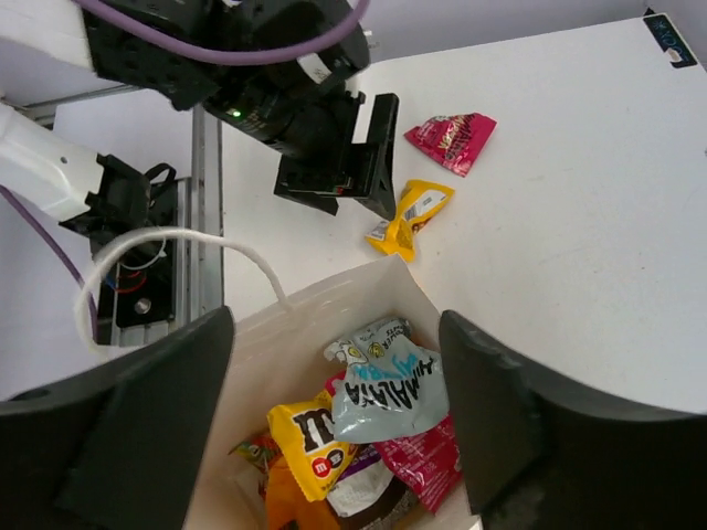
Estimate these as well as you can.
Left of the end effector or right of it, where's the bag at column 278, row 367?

left

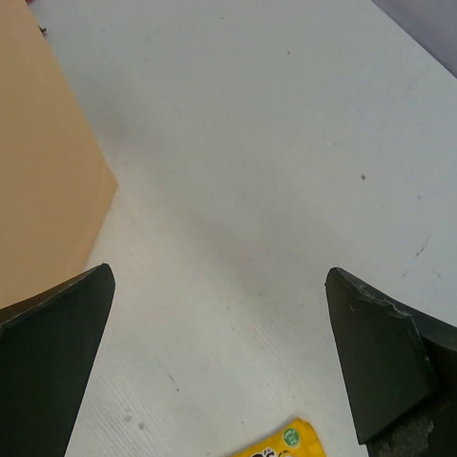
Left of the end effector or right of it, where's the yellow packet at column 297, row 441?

right

